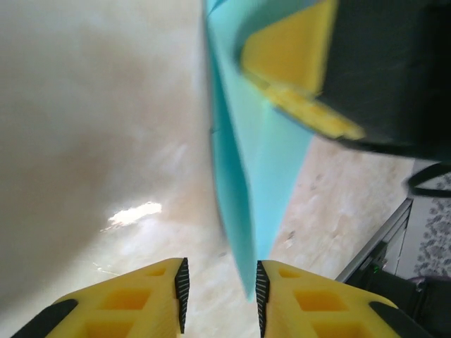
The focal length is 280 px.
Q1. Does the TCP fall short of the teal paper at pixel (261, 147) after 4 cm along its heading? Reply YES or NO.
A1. YES

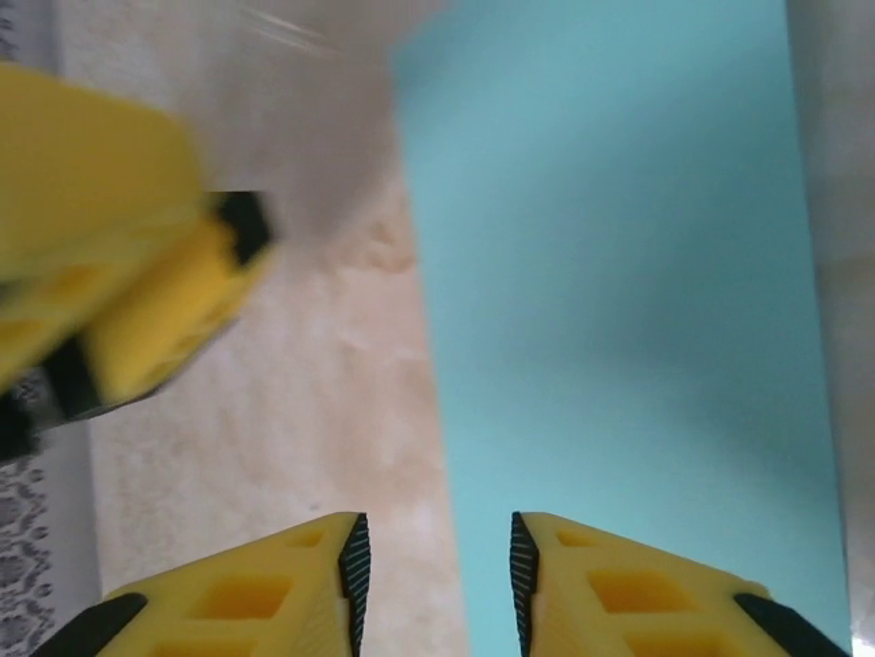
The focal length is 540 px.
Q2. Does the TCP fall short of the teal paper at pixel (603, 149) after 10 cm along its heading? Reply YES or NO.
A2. NO

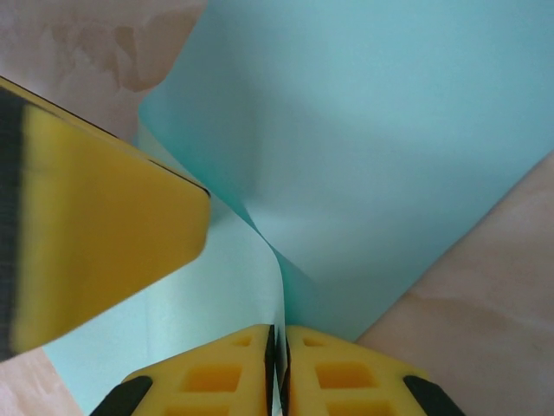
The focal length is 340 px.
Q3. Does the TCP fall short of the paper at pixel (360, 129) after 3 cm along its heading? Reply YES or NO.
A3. NO

